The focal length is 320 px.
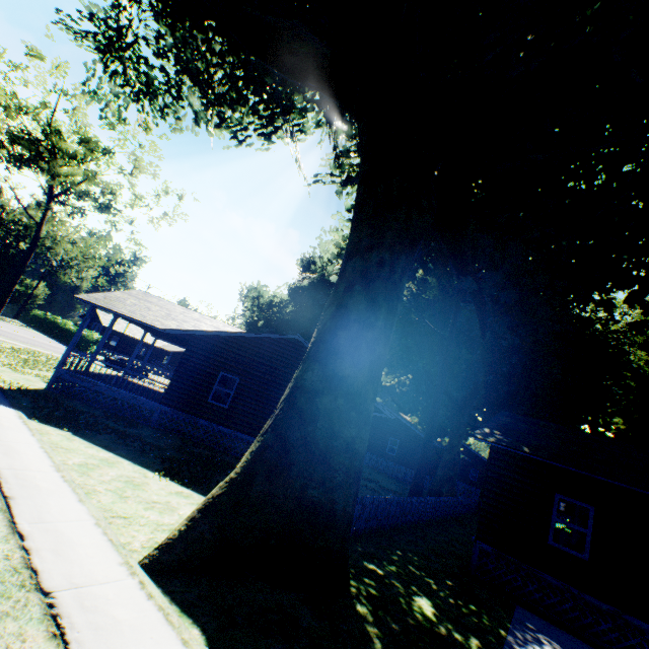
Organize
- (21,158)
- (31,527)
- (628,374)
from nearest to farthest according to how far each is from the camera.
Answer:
(31,527)
(21,158)
(628,374)

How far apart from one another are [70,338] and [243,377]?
164ft

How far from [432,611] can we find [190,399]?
12.9m

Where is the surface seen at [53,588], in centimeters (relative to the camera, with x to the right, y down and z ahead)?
(-350, 341, 418)

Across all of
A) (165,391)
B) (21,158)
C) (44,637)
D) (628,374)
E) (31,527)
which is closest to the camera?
(44,637)

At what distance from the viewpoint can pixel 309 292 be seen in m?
30.9

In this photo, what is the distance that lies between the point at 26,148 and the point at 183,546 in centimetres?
2987

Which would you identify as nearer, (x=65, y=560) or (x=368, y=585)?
(x=65, y=560)

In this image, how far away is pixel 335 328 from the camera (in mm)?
8164

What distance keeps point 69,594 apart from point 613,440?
742 inches

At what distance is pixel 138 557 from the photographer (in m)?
5.60

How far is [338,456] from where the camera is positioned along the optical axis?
7.37 metres

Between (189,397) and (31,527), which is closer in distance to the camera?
(31,527)

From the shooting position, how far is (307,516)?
6.97 m

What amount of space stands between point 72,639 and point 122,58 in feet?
91.0

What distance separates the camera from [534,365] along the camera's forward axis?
2347cm

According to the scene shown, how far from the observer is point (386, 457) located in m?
33.4

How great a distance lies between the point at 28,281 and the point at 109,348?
26.1 meters

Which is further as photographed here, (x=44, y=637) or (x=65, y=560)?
(x=65, y=560)

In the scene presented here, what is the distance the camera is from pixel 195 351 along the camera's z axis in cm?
1664

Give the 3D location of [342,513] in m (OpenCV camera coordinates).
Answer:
(0.40, 4.21, 7.23)

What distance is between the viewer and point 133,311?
16719 millimetres

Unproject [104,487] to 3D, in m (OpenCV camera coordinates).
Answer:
(-5.21, 3.86, 7.70)
